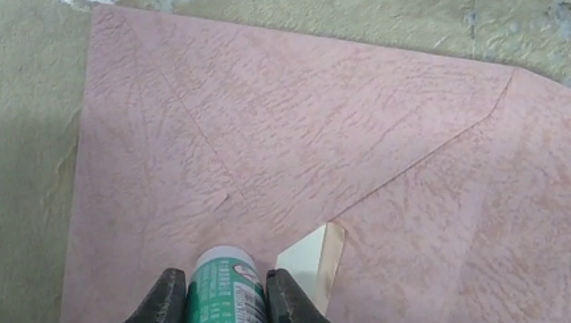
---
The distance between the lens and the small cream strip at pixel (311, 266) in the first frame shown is 16 centimetres.
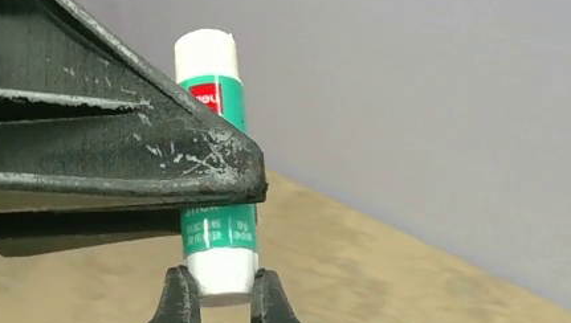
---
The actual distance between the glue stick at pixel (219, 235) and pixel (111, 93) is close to 4 centimetres.
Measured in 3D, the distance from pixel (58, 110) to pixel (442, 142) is 48 centimetres.
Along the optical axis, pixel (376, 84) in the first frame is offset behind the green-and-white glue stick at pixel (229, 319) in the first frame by 5 centimetres.
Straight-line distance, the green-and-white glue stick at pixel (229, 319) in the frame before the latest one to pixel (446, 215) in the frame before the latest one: 8 centimetres.
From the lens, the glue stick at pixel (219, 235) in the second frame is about 14 centimetres away.
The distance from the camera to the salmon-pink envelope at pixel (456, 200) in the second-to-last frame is 16 centimetres.
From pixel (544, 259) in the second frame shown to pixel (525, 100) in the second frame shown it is 16 centimetres.
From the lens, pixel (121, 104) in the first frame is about 16 centimetres away.
